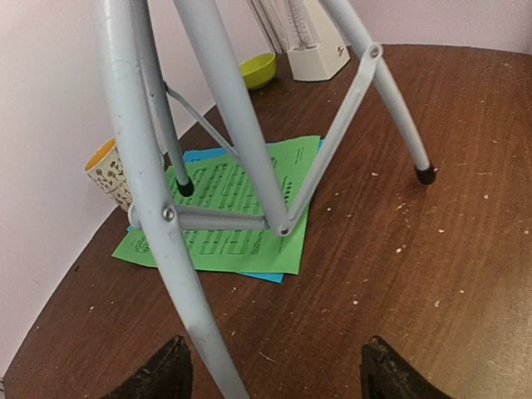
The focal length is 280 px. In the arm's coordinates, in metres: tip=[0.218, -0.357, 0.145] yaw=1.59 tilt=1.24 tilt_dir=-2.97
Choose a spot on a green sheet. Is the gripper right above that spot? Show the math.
Green sheet: at (224, 189)
Going straight down, the gripper lands at: (341, 389)
Error right in the picture ~ -0.130 m
Error up in the picture ~ 0.268 m
Picture right, in the arm's axes = (cos(yaw), sin(yaw)) = (cos(1.59), sin(1.59)) = (-0.019, 1.000)
Picture up, in the arm's axes = (-sin(yaw), cos(yaw)) = (-1.000, -0.019)
Move = error right * picture right + error up * picture up = -0.130 * (-0.019, 1.000) + 0.268 * (-1.000, -0.019) = (-0.266, -0.135) m
New position = tip + move = (0.218, -0.357) + (-0.266, -0.135) = (-0.048, -0.492) m
Distance to move = sqrt((-0.266)**2 + (-0.135)**2) = 0.298 m
Lined up (within 0.02 m)? 0.298 >= 0.02, so no
